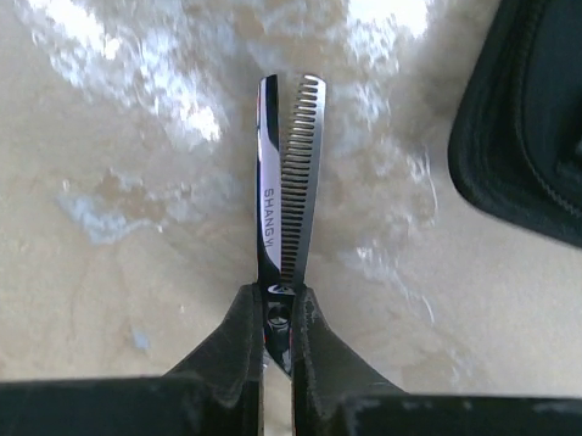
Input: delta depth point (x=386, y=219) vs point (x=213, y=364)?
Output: 60 millimetres
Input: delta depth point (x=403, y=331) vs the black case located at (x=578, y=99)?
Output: 58 millimetres
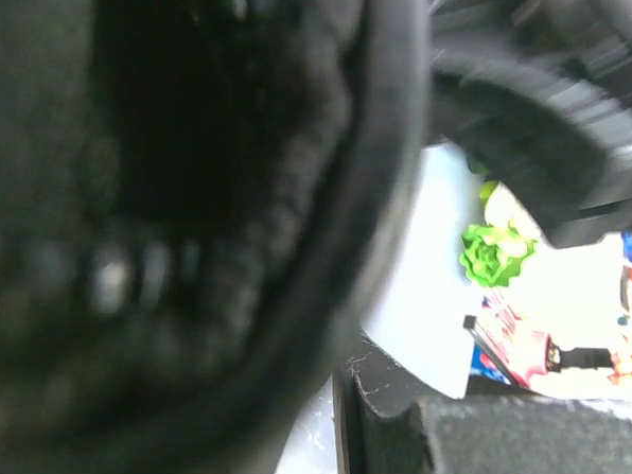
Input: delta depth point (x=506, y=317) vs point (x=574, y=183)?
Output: 879 millimetres
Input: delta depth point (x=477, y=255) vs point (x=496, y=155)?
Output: 654 millimetres
